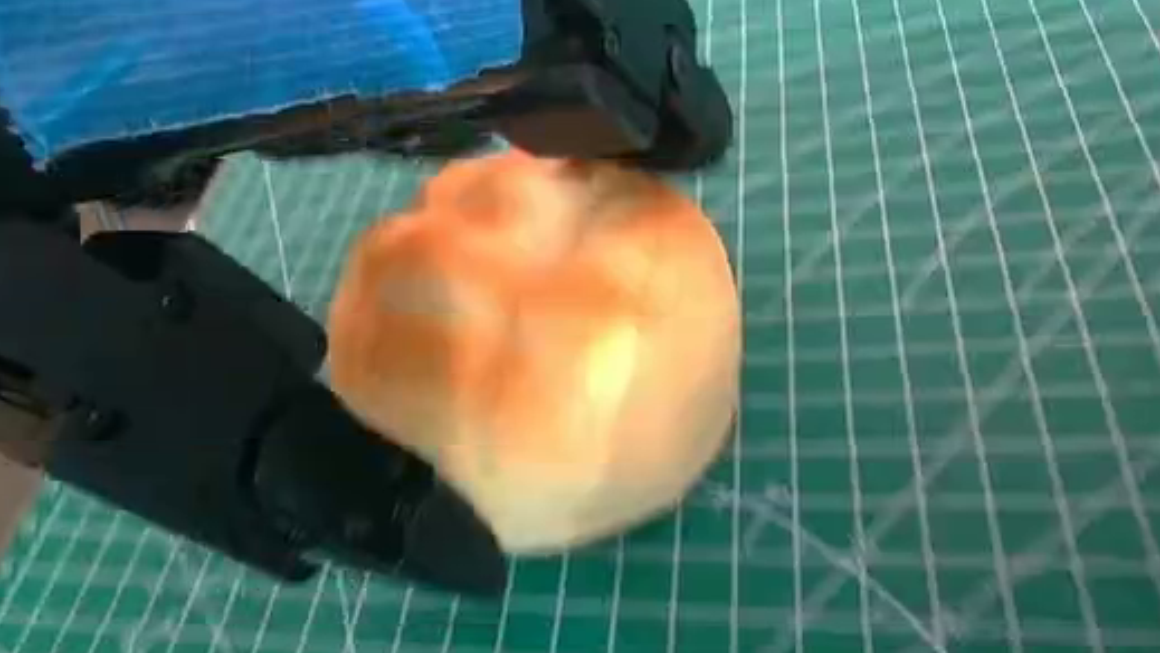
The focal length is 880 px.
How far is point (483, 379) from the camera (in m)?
0.127
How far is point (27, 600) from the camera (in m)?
0.188
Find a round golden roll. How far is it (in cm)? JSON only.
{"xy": [537, 329], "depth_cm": 12.6}
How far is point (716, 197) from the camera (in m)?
0.200
